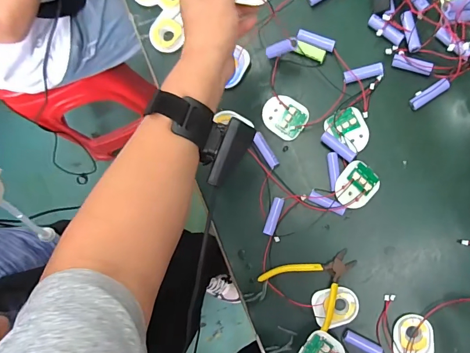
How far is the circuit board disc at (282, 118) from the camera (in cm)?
47.4
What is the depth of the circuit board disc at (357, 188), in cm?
46.4
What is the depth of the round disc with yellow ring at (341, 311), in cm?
46.8
